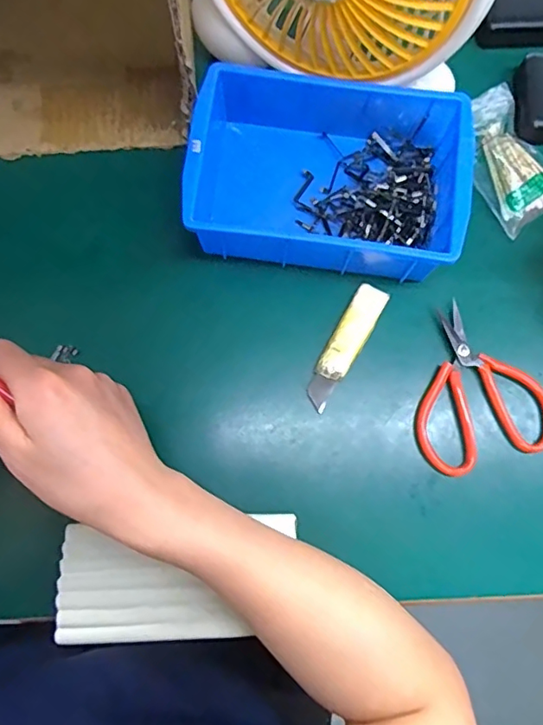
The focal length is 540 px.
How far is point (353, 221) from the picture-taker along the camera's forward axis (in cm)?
42.9

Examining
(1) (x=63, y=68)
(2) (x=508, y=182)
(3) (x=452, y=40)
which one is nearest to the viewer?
(3) (x=452, y=40)

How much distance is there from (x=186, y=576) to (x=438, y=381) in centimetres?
23.6

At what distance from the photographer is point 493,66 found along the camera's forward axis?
19.51 inches

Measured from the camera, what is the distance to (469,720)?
328 millimetres

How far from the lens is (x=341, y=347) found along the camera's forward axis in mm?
414

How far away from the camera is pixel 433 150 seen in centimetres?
43.7

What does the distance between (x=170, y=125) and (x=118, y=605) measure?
14.96 inches

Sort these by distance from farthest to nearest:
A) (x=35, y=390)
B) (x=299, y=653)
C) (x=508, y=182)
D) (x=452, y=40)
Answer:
(x=508, y=182)
(x=452, y=40)
(x=299, y=653)
(x=35, y=390)

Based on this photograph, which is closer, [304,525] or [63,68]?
[304,525]

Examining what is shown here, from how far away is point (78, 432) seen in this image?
0.282 m

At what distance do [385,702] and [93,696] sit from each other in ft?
0.570

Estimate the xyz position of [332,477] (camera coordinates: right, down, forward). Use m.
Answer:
(0.046, 0.087, 0.404)

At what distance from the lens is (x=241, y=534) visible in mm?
322

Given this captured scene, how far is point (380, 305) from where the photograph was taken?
0.423m

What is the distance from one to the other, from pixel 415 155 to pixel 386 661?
37.2cm

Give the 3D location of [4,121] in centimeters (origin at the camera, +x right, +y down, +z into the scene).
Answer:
(-22.7, -20.5, 45.7)

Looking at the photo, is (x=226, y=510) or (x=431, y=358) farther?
(x=431, y=358)

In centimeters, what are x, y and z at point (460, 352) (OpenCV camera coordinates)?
(14.7, -0.8, 41.6)

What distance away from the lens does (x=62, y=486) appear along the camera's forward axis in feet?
0.932

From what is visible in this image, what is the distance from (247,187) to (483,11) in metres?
0.200

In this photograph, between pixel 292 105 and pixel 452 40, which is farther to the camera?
pixel 292 105

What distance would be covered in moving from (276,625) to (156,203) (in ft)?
1.074
